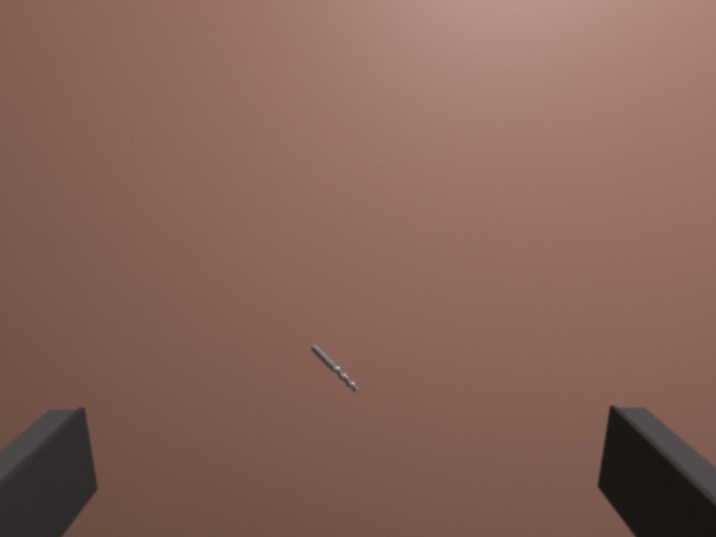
**Question:** Is the surface at x=517, y=389 less than 20cm away from where the picture was taken? Yes or no?
**Answer:** No.

**Question:** how far away is the surface at x=162, y=241 from the camera in this shot
**Answer:** Somewhere near 38.2cm.

**Question:** How far away does the surface at x=211, y=184 sit from the point where this was shot?
**Answer:** 37.2cm from the camera.

**Question:** Estimate the camera's range to the surface at x=330, y=86.
**Answer:** 35.7cm, roughly.

